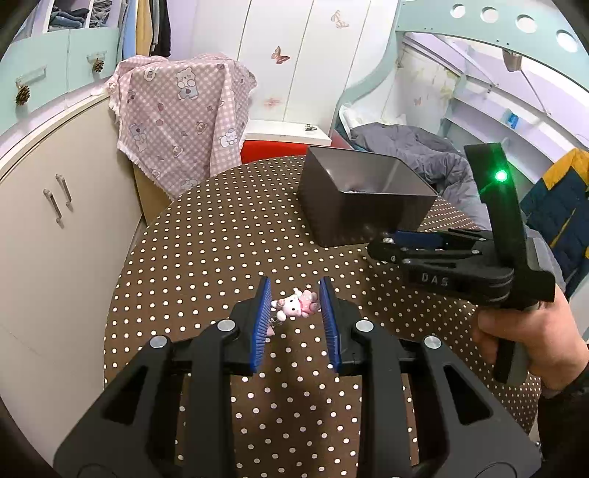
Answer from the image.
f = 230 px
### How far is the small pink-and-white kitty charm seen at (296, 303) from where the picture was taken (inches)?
4.8in

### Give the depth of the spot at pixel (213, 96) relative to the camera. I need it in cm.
69.2cm

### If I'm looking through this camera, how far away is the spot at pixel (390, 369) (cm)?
5.5cm

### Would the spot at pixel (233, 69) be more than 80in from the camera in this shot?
no

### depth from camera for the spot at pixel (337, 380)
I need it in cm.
13.0cm

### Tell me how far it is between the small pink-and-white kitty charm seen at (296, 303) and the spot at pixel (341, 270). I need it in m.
0.096m

